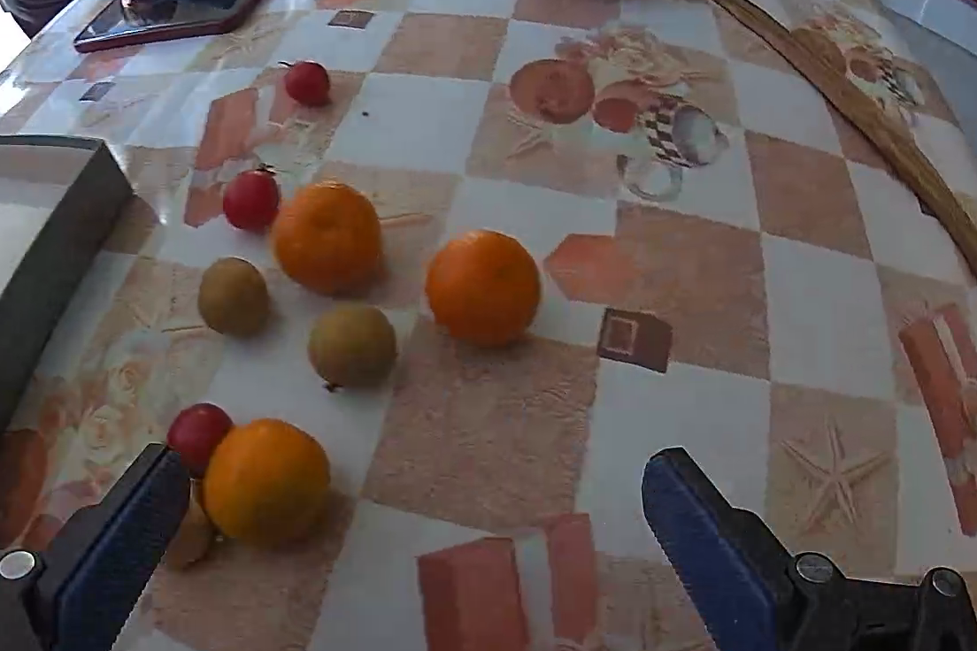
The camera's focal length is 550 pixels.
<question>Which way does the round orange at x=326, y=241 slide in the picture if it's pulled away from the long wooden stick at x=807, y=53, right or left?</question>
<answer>left</answer>
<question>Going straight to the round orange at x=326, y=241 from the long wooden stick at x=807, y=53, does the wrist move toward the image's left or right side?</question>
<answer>left</answer>
